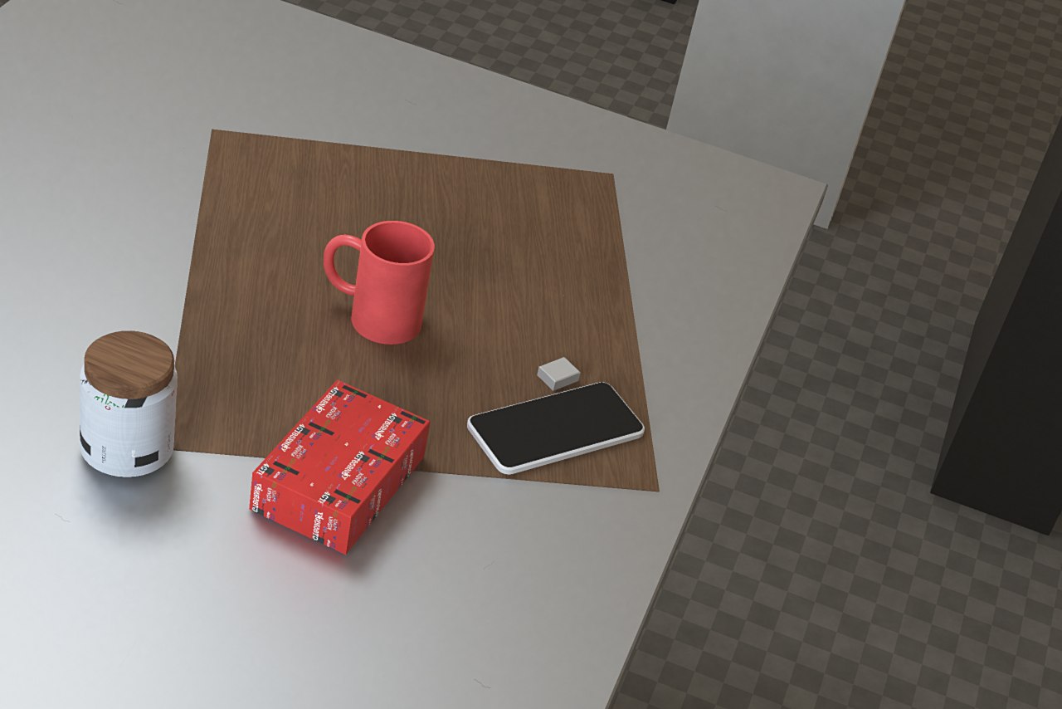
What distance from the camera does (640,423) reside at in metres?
1.638

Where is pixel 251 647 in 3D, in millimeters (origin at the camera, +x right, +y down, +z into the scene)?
(-215, 226, 1379)

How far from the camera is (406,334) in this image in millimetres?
1678

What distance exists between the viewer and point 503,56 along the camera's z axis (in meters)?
3.858

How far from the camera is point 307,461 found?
4.851 ft

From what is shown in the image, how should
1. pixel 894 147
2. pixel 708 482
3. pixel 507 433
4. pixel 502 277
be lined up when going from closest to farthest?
pixel 507 433
pixel 502 277
pixel 708 482
pixel 894 147

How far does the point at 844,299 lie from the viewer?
339.1cm

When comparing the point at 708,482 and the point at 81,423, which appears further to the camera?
the point at 708,482

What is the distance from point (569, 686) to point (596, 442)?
277 mm

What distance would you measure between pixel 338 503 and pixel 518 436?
21.4 centimetres

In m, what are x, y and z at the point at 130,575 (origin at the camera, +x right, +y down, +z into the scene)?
(-0.316, 0.174, 1.413)

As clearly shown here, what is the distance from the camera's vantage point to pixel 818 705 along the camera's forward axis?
261.5 cm

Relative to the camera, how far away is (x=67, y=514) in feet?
4.762

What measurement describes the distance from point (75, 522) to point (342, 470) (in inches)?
8.57

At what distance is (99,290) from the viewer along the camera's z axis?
1.668 metres

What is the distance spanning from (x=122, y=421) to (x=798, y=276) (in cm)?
216.1

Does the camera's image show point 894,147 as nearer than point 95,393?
No

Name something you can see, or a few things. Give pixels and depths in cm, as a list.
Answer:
- jar (128, 403): 143.5 cm
- phone (554, 427): 161.5 cm
